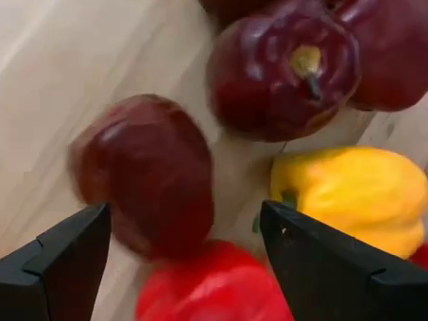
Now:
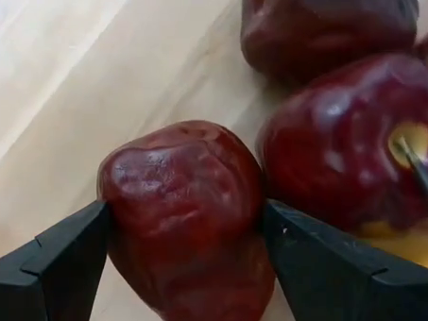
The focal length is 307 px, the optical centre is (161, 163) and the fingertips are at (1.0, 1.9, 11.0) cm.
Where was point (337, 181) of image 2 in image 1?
[256, 88]
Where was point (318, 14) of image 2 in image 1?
out of view
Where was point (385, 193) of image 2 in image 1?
[288, 97]
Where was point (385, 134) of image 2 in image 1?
[290, 52]
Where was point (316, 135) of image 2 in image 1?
[243, 52]
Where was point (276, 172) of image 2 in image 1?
[216, 86]
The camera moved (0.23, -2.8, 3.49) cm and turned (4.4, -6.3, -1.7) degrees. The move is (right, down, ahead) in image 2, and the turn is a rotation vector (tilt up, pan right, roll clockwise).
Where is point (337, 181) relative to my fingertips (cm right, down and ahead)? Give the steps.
Match in image 1: (256, 88)
Lens distortion: small
Corrected for the turn = (256, 88) rotated by (-4.4, 6.3, 1.7) degrees = (295, 113)
Shift in y = 113 - 181 = -68 px
Pixels from centre = 113 - 163 = -50 px
Depth = (focal length * move down - pixels from centre * move ahead) / shift = (307 * (-2.8) - (-50) * 3.49) / (-68) = (-859.6 - (-174.5)) / (-68) = -685.1 / (-68) = 10.1 cm
Right of the camera = (x - centre x) * depth / focal length = (337 - 161) * 10.1 / 307 = 5.8 cm
Down from the camera = (y - centre y) * depth / focal length = (181 - 163) * 10.1 / 307 = 0.6 cm
Offset = (right, down, depth) - fingertips = (5.8, 0.6, 10.1) - (1.0, 1.9, 11.0) = (4.8, -1.3, -0.9) cm
Between the fingers? maybe
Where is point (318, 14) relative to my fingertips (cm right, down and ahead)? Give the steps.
Match in image 1: out of view, so can't triangulate
Estimated depth: about 11.9 cm
Right of the camera = (x - centre x) * depth / focal length = (318 - 161) * 11.9 / 307 = 6.1 cm
Down from the camera = (y - centre y) * depth / focal length = (14 - 163) * 11.9 / 307 = -5.8 cm
Offset = (right, down, depth) - fingertips = (6.1, -5.8, 11.9) - (1.0, 1.9, 11.0) = (5.1, -7.7, 0.9) cm
Between the fingers? no
